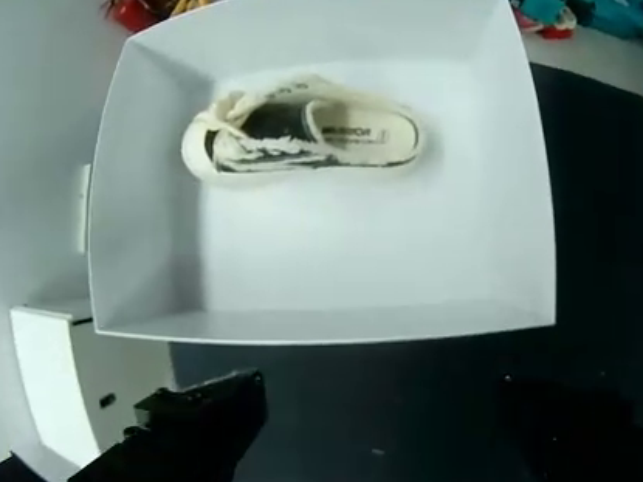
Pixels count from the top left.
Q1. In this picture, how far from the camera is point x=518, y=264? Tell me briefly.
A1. Point x=518, y=264 lies at roughly 23.7 cm from the camera.

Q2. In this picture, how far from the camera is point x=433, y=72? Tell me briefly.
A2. Point x=433, y=72 lies at roughly 33.4 cm from the camera.

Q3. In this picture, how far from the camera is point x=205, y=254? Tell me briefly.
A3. Point x=205, y=254 lies at roughly 37.1 cm from the camera.

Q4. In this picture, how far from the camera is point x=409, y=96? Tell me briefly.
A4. Point x=409, y=96 lies at roughly 33.8 cm from the camera.

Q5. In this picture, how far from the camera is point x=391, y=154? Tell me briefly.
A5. Point x=391, y=154 lies at roughly 30.8 cm from the camera.

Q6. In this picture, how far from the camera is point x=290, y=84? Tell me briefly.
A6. Point x=290, y=84 lies at roughly 27.5 cm from the camera.

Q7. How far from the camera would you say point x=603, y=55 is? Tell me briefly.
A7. The camera sees point x=603, y=55 at a depth of 91.6 cm.

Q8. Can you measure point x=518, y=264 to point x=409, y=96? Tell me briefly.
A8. Measured in 3D, the distance from point x=518, y=264 to point x=409, y=96 is 22.0 cm.

